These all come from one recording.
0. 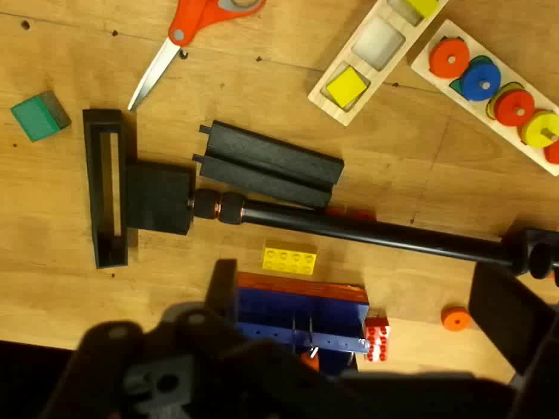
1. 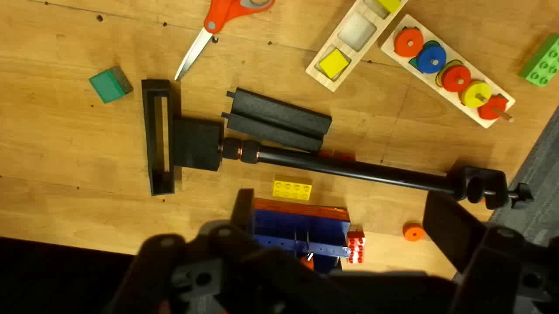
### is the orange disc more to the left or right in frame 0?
Right.

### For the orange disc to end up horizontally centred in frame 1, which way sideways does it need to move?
Left.

